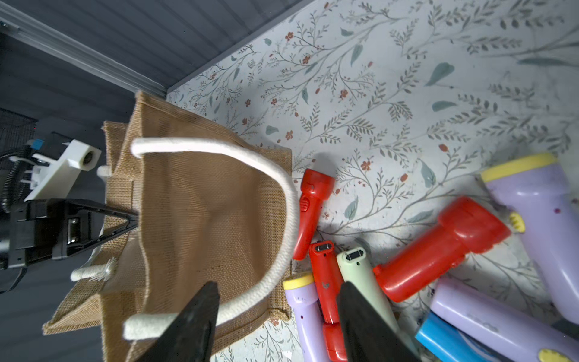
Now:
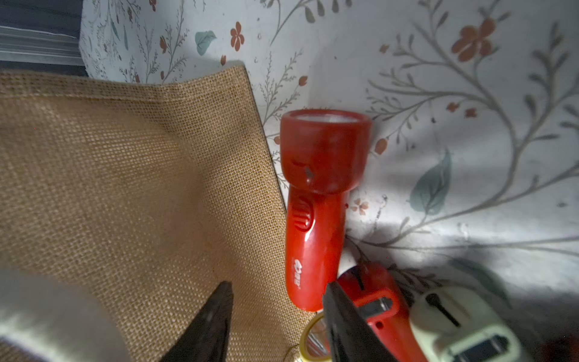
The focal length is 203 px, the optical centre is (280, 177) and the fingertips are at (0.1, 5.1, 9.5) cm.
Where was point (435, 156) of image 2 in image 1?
[353, 197]
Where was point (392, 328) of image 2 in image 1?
[329, 258]
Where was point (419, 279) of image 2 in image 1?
[343, 249]
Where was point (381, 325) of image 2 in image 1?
[325, 255]
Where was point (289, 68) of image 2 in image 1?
[309, 154]
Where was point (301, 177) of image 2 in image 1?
[309, 190]
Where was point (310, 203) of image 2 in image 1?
[309, 202]
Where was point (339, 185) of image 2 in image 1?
[320, 196]
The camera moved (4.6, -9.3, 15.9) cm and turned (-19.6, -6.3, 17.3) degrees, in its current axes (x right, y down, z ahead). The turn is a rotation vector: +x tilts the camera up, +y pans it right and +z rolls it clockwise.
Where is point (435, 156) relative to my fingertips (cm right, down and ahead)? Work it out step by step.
In image 1: (353, 197)
Lens distortion: small
With the camera's turn undone = (353, 197) rotated by (19.6, 6.3, -17.3) degrees = (375, 98)
Parallax in x = 375 − 435 = -60 px
Pixels from centre = 375 − 280 = 95 px
Depth = (focal length × move right − pixels from centre × move ahead) / parallax = (203 × 4.6 − 95 × 15.9) / (-60) = (933.8 − 1510.5) / (-60) = -576.7 / (-60) = 9.6 cm
Right of the camera = (x − centre x) × depth / focal length = (435 − 280) × 9.6 / 203 = 7.3 cm
Down from the camera = (y − centre y) × depth / focal length = (156 − 177) × 9.6 / 203 = -1.0 cm
Offset = (right, down, depth) − fingertips = (7.3, -1.0, 9.6) − (0.1, 5.1, 9.5) = (7.2, -6.1, 0.1) cm
Between the fingers? no
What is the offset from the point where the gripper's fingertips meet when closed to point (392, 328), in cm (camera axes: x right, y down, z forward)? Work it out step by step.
In image 1: (329, 258)
Lens distortion: small
With the camera's turn undone = (329, 258) rotated by (19.6, 6.3, -17.3) degrees = (361, 166)
Parallax in y = 166 − 328 = -162 px
Pixels from centre = 166 − 177 = -11 px
Depth = (focal length × move down − pixels from centre × move ahead) / parallax = (203 × (-9.3) − (-11) × 15.9) / (-162) = (-1887.9 − (-174.9)) / (-162) = -1713 / (-162) = 10.6 cm
Right of the camera ≈ 5.9 cm
Down from the camera ≈ 7.4 cm
Offset = (right, down, depth) − fingertips = (5.9, 7.4, 10.6) − (0.1, 5.1, 9.5) = (5.8, 2.3, 1.1) cm
Between the fingers? no
